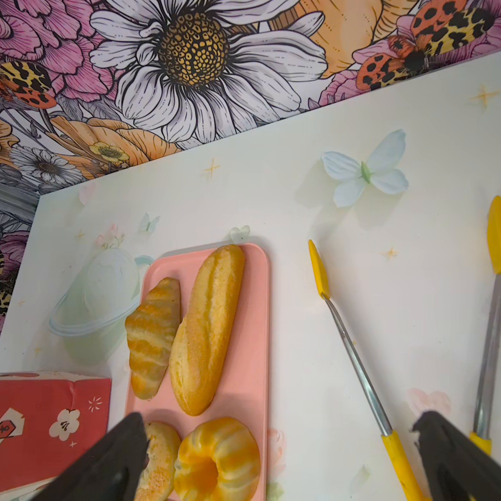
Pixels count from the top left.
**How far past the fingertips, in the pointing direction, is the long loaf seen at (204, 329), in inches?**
8.0 inches

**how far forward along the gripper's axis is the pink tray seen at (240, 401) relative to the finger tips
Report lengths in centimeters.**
17.0 centimeters

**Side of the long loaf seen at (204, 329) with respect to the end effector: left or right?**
left

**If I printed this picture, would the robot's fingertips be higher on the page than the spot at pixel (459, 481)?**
yes

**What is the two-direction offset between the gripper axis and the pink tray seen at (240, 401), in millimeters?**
left 52 millimeters and down 202 millimeters

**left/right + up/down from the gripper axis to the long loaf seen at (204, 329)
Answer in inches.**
left 3.7 inches and down 5.1 inches

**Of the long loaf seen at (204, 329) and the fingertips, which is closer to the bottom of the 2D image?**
the fingertips

